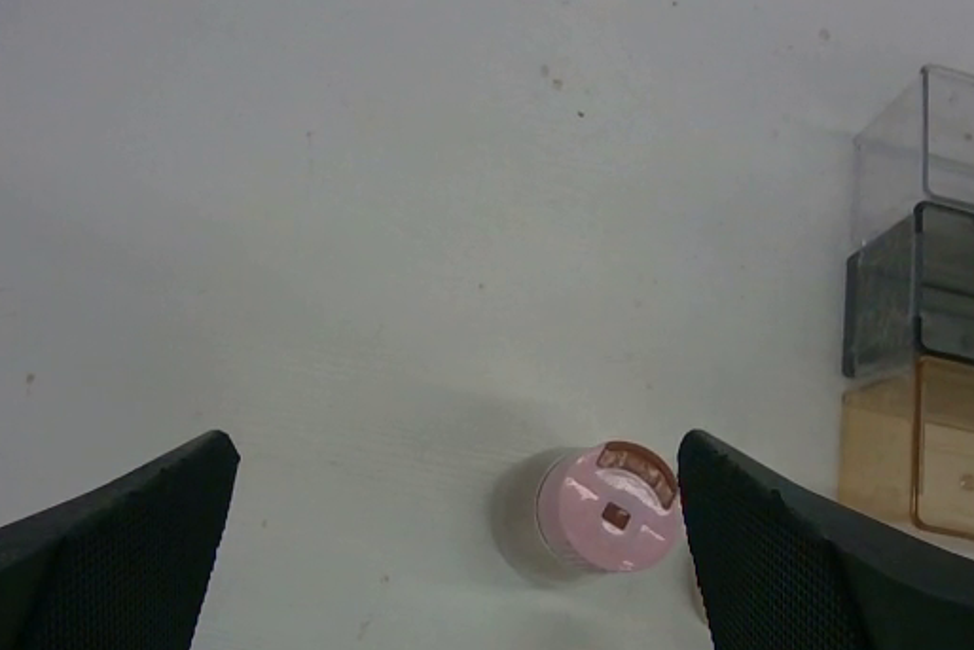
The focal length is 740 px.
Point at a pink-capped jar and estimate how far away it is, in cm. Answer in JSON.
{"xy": [582, 512], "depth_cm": 25.7}
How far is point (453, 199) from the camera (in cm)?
39.5
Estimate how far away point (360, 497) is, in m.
0.351
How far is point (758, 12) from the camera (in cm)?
45.4
